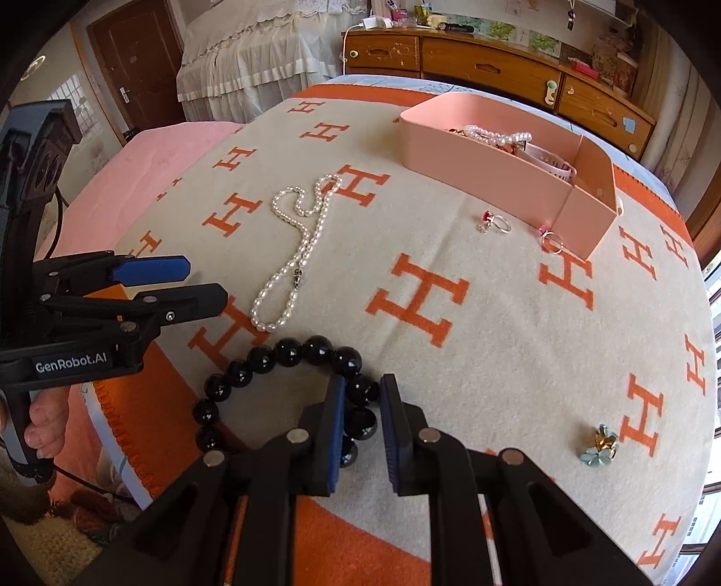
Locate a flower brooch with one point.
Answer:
[598, 447]

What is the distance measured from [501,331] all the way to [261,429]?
135mm

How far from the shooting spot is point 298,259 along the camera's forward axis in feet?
0.563

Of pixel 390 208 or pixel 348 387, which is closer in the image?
pixel 348 387

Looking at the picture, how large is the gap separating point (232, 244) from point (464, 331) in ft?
0.561

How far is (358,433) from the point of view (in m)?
0.111

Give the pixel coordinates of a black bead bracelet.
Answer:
(288, 356)

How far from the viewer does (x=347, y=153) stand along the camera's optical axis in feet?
0.759

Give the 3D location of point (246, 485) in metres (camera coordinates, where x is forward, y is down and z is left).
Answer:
(0.063, 0.050, 0.033)

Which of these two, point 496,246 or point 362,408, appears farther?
point 496,246

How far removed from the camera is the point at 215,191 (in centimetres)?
23.2

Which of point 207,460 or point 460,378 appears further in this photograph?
point 460,378

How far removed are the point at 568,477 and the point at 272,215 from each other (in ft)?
0.850

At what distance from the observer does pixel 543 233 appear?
0.518ft

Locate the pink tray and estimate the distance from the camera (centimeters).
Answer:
(487, 171), 16.0 centimeters

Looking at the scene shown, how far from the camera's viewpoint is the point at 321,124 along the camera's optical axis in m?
0.276

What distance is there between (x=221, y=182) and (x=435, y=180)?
212mm

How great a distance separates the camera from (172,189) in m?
0.256

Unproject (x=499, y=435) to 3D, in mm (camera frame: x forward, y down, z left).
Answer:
(110, 59, -66)

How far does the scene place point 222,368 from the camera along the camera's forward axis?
14.2 cm
